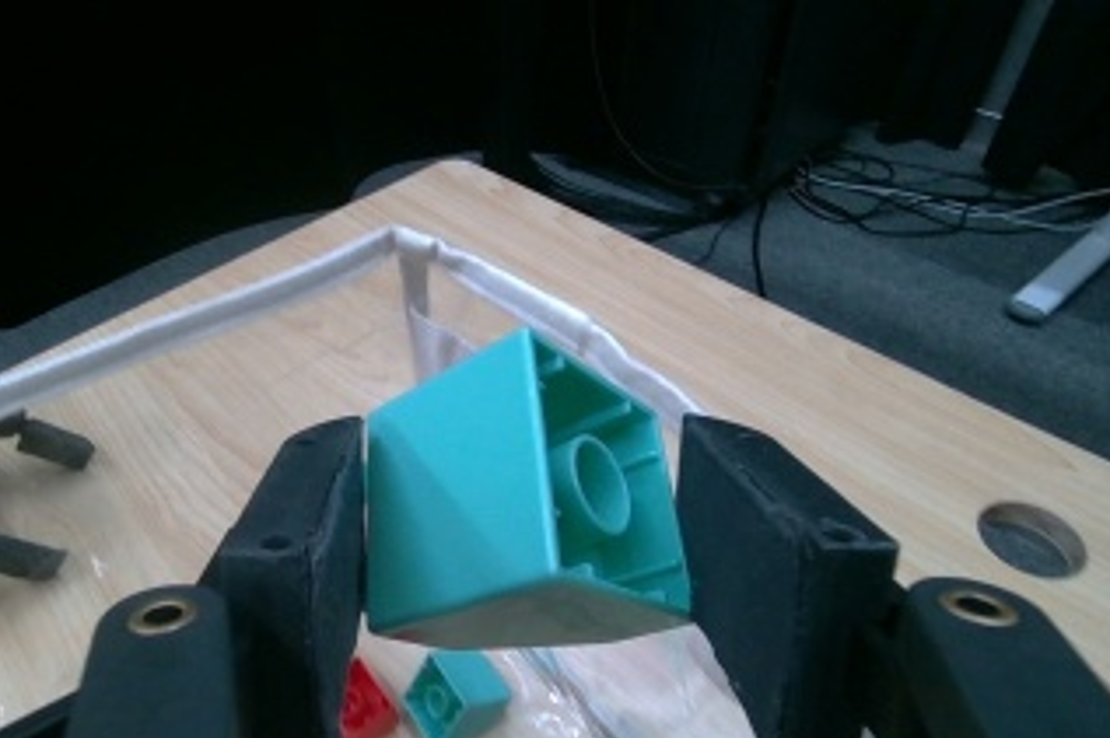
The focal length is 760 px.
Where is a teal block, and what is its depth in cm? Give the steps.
Location: (456, 697)
Opposite edges: (425, 657), (481, 733)
Apparent size = √((481 − 425)² + (733 − 657)²) = 94 px
Physical size ≈ 4.1 cm
Depth = focal length × physical size ÷ apparent size = 760 × 4.1 ÷ 94 = 33.1 cm
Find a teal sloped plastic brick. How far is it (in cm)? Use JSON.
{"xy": [523, 533], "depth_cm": 8.0}
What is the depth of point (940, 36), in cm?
183.2
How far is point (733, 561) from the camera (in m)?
0.08
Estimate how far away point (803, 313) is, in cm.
154.5
